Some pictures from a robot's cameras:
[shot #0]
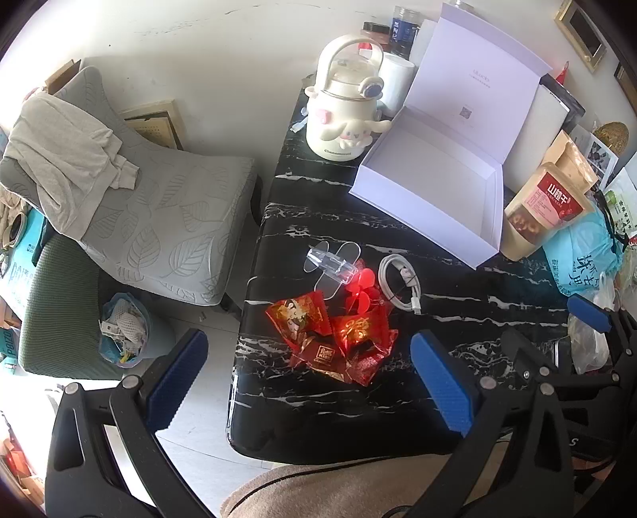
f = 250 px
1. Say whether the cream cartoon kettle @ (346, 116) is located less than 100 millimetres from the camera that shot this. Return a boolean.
false
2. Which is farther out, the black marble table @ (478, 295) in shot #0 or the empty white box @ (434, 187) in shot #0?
Probably the empty white box.
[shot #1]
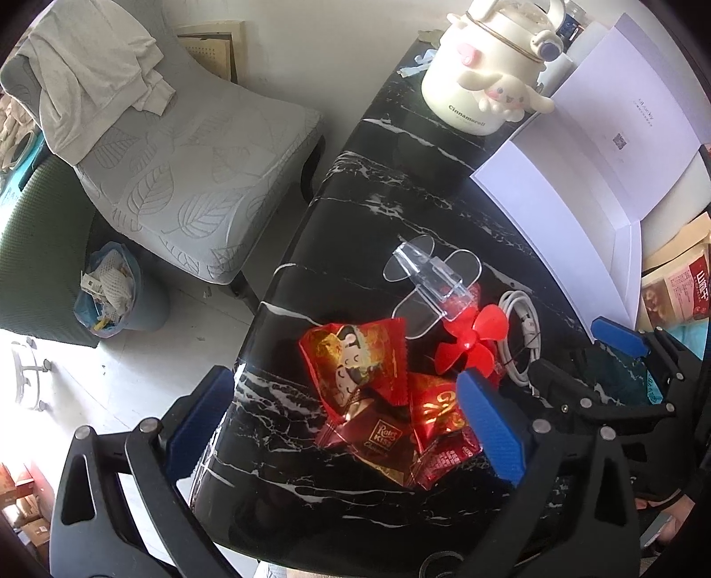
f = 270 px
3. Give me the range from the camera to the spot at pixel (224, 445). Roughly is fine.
I'd say 132 millimetres.
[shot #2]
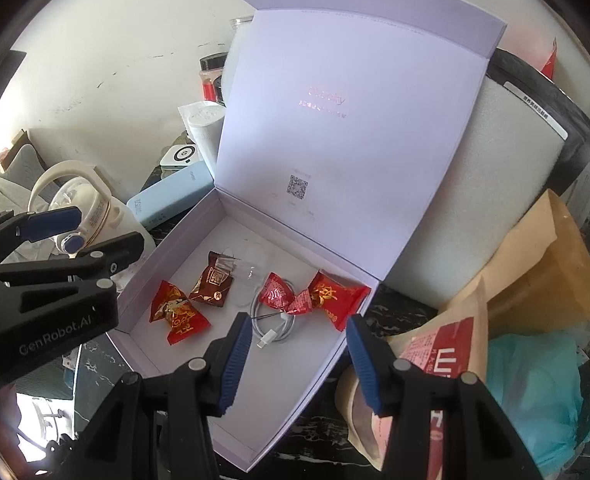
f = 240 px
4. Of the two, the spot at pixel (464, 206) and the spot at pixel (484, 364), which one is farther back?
The farther one is the spot at pixel (464, 206).
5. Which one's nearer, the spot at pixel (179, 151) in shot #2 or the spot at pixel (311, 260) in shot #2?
The spot at pixel (311, 260) in shot #2 is closer.
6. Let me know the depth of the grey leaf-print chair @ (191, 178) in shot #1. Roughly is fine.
Depth: 458 millimetres.
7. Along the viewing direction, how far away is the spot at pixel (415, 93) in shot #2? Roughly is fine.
That's 132 millimetres.
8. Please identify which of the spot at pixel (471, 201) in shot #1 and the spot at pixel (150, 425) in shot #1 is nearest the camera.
It's the spot at pixel (150, 425) in shot #1.
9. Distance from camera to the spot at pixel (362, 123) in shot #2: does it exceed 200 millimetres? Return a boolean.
false
